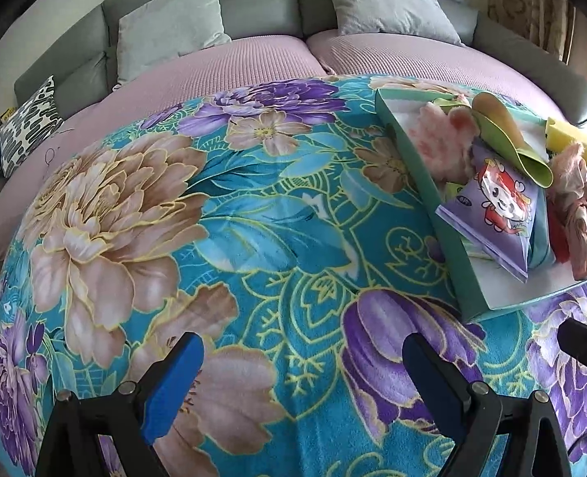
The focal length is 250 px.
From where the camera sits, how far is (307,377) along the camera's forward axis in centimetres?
11.9

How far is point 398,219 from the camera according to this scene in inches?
6.50

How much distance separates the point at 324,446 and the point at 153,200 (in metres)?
0.231

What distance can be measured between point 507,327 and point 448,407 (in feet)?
0.336

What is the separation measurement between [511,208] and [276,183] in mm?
165

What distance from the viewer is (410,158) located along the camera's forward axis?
17.8 cm

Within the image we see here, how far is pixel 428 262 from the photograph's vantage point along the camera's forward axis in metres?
0.146

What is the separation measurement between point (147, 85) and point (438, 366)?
702 mm

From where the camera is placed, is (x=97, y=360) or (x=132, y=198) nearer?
(x=97, y=360)

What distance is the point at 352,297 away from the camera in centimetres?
14.1

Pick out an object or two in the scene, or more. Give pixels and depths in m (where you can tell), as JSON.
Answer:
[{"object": "pink-covered sofa", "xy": [261, 65], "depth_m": 0.400}, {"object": "teal-rimmed tray", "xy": [450, 245], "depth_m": 0.133}, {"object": "purple cartoon packet", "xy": [500, 200], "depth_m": 0.104}, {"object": "patterned pillow", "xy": [27, 126]}, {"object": "floral blanket", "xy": [220, 237], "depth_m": 0.171}]

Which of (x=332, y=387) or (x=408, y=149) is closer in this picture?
(x=332, y=387)

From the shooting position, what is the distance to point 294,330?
134mm

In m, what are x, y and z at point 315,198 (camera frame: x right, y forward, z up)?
(0.016, 0.182, 0.029)

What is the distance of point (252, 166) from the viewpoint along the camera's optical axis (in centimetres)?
21.2

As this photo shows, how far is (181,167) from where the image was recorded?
0.227 m

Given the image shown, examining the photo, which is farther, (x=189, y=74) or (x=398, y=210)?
(x=189, y=74)

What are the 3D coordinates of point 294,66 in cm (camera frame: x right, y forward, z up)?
(-0.1, 39.6, 32.5)
